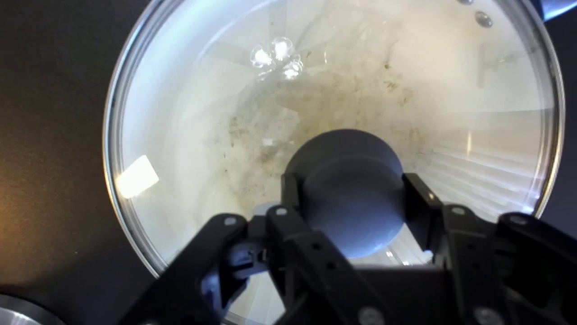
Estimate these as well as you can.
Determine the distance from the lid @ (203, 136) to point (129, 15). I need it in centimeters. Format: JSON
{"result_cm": 10.1}
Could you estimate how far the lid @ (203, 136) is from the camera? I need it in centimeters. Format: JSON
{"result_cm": 26.1}
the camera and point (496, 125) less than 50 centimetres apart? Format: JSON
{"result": true}
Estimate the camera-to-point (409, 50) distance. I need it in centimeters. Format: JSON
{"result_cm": 24.7}
